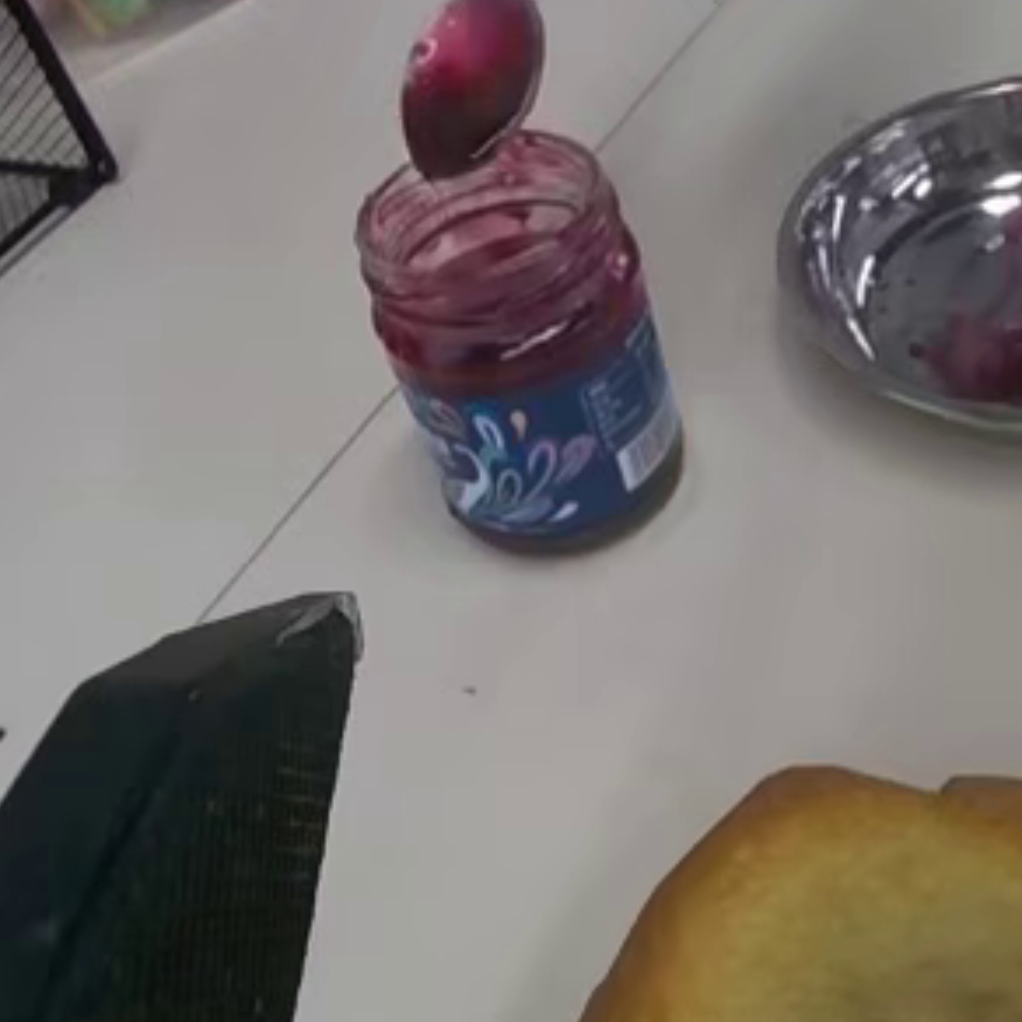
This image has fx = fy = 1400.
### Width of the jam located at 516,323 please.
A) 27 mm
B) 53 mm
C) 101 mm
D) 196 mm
B)

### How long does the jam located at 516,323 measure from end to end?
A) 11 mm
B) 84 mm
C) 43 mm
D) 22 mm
B)

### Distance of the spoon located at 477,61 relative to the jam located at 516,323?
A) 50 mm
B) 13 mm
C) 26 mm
A)

